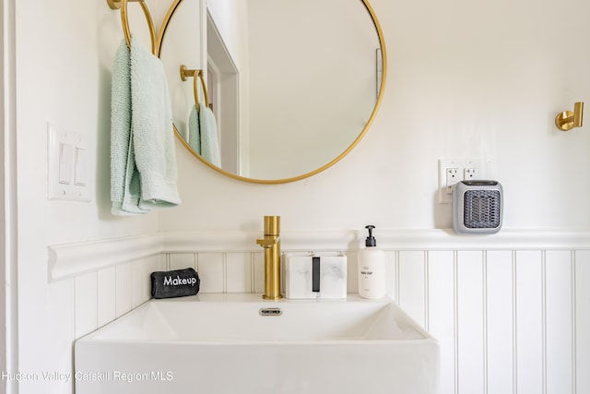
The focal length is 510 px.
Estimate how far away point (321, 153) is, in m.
1.252
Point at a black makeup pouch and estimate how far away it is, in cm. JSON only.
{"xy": [175, 283], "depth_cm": 119.6}
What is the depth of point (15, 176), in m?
0.752
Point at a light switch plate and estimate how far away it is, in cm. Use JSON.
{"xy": [67, 164], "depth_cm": 87.0}
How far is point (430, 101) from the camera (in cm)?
127.2
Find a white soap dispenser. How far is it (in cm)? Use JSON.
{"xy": [371, 268], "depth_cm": 116.9}
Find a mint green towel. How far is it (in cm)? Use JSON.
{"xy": [140, 135], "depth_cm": 98.1}
